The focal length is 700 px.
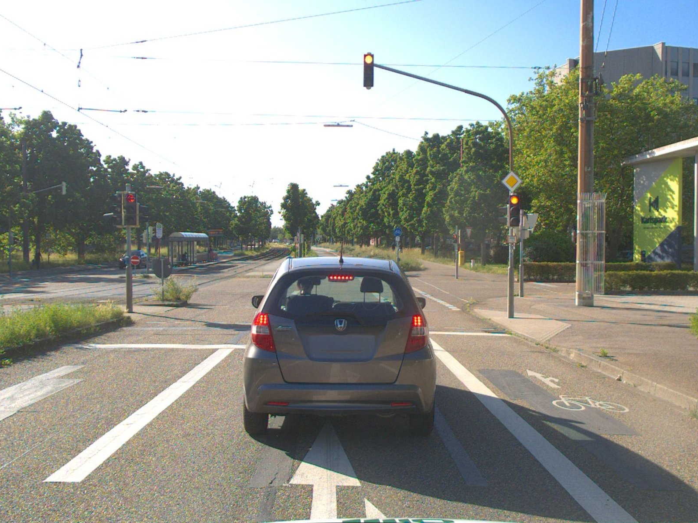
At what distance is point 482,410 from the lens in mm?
7256

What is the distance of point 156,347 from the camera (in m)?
12.1

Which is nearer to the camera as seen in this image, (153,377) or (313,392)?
(313,392)

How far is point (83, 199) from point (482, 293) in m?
58.6

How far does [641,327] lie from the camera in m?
15.5

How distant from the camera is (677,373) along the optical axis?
358 inches

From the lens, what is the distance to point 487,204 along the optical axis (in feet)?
174

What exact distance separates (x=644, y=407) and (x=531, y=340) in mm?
6370

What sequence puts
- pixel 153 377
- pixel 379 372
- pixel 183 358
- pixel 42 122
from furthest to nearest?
pixel 42 122 > pixel 183 358 > pixel 153 377 > pixel 379 372

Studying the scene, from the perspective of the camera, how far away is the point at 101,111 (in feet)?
69.6

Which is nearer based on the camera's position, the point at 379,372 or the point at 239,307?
the point at 379,372

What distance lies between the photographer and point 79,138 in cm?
6993

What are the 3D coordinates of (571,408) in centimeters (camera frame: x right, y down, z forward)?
(237, 149, 748)

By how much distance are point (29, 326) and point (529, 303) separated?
16.7 meters

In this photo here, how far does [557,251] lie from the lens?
49399 millimetres

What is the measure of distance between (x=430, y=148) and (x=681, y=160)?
109 feet

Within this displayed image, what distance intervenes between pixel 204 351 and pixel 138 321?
19.0 ft

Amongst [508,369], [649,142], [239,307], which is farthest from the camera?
[649,142]

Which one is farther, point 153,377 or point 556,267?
point 556,267

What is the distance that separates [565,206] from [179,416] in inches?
2260

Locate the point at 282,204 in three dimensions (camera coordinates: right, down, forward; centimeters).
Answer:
(-533, -438, 5689)

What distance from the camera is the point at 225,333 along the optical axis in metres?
14.3

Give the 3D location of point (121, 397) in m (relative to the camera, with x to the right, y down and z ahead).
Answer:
(-2.51, 1.43, 7.81)
